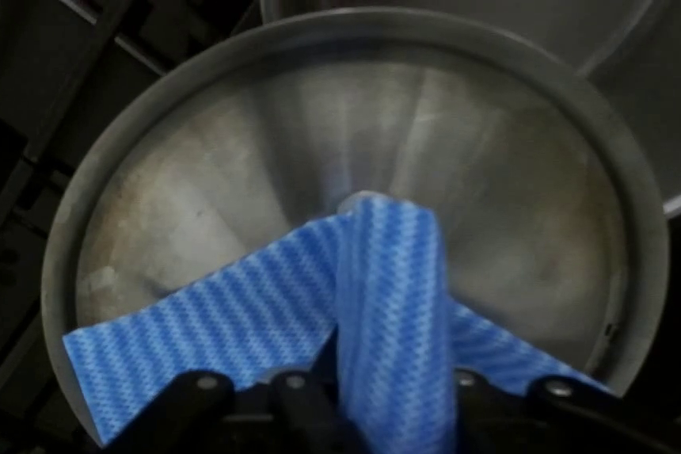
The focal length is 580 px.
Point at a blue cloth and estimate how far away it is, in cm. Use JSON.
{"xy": [351, 272], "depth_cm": 13.7}
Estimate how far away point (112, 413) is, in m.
0.16
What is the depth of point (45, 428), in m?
0.42
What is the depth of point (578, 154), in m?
0.18
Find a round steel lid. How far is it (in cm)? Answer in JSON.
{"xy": [401, 104], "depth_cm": 17.5}
